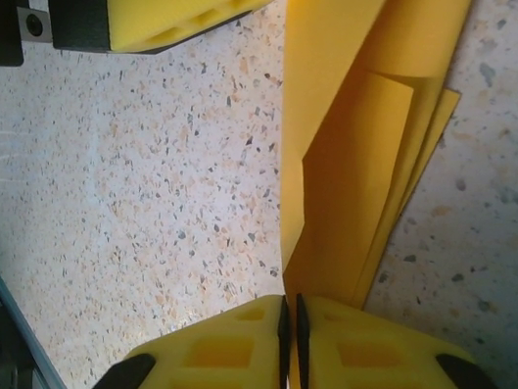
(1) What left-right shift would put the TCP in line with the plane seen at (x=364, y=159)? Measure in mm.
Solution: 15 mm to the right
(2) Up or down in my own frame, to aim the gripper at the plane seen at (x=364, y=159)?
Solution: up
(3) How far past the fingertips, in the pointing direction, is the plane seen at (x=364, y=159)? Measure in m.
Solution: 0.009 m
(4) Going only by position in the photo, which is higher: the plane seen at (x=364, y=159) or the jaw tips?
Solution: the plane seen at (x=364, y=159)
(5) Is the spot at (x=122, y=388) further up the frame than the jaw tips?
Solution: no
